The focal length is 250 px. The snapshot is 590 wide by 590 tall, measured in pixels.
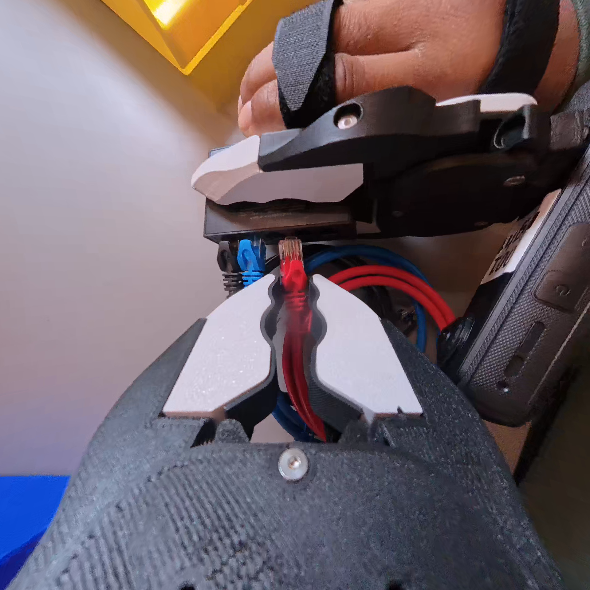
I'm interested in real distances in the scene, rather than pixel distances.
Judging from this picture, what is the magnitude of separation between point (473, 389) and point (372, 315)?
0.131 ft

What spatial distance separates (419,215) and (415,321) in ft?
0.314

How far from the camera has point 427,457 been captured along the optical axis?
0.055 m

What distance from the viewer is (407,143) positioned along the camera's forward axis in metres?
0.077

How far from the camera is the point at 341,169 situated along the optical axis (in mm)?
93

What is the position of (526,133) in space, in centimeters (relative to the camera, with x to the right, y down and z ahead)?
(6.5, -4.6, 7.0)

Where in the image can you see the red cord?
(295,306)

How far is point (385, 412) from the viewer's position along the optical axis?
6.4cm

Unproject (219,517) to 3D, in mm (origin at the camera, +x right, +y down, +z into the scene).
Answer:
(-13, 38, 43)

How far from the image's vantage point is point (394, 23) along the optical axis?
8.2cm

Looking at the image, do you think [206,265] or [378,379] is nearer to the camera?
[378,379]

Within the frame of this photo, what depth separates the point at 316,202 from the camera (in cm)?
12.2

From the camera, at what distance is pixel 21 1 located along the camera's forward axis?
204 millimetres

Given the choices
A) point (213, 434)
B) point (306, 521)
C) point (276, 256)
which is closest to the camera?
point (306, 521)

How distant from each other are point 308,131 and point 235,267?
3.00 inches

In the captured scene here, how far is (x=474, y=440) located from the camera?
0.058 meters

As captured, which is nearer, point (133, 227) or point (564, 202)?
point (564, 202)

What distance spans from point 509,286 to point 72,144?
0.307 m
